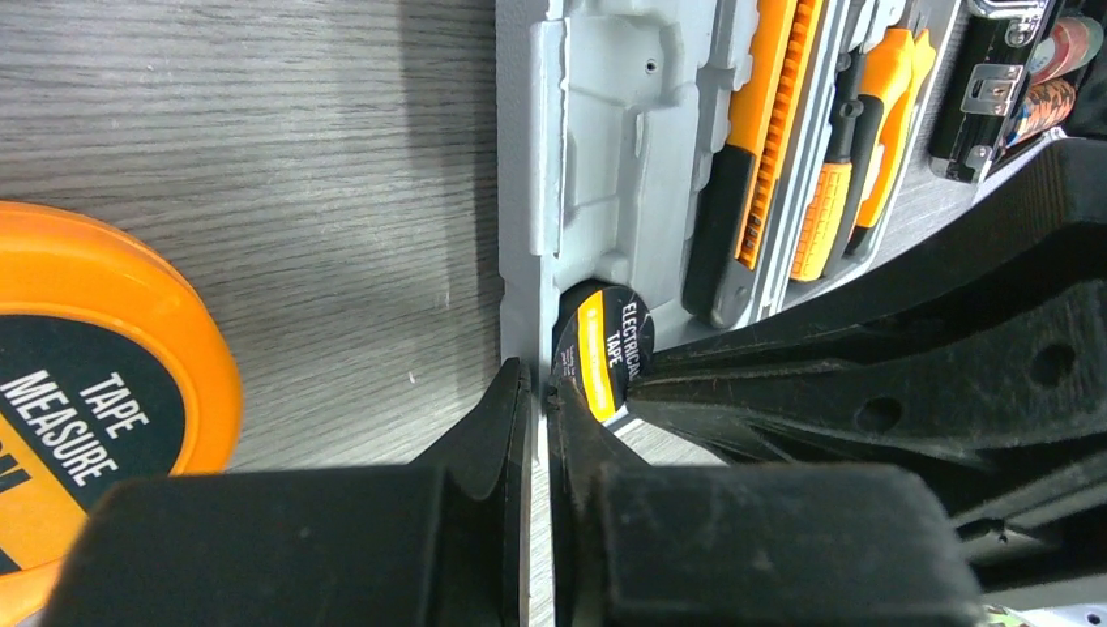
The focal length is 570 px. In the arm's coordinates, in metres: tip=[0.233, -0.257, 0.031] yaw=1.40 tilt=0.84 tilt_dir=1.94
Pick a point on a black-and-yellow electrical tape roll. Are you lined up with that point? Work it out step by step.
Black-and-yellow electrical tape roll: pixel (601, 353)
Spot straight below the gripper: (490, 353)
Error right in the picture: about 0.024 m
Error up in the picture: about 0.000 m
Picture right, in the arm's axes = (cos(yaw), sin(yaw)) = (cos(1.40), sin(1.40)) = (0.170, 0.985)
Picture up, in the arm's axes = (-sin(yaw), cos(yaw)) = (-0.985, 0.170)
Move = error right * picture right + error up * picture up = 0.024 * (0.170, 0.985) + 0.000 * (-0.985, 0.170) = (0.004, 0.024) m
Target = tip + move = (0.233, -0.257) + (0.004, 0.024) = (0.237, -0.233) m
Distance to move = sqrt(0.004^2 + 0.024^2) = 0.024 m
Lined up (within 0.02 m)? 0.024 >= 0.02, so no
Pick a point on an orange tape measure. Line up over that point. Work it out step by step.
Orange tape measure: pixel (78, 379)
Spot straight below the gripper: (490, 353)
Error right in the picture: about -0.086 m
Error up in the picture: about 0.041 m (as if seen from straight overhead; perspective puts the point's pixel below the landing spot)
Picture right, in the arm's axes = (cos(yaw), sin(yaw)) = (cos(1.40), sin(1.40)) = (0.170, 0.985)
Picture up, in the arm's axes = (-sin(yaw), cos(yaw)) = (-0.985, 0.170)
Move = error right * picture right + error up * picture up = -0.086 * (0.170, 0.985) + 0.041 * (-0.985, 0.170) = (-0.055, -0.078) m
Target = tip + move = (0.233, -0.257) + (-0.055, -0.078) = (0.178, -0.335) m
Distance to move = sqrt((-0.055)^2 + (-0.078)^2) = 0.095 m
Lined up before the move (within 0.02 m)? 0.095 >= 0.02, so no
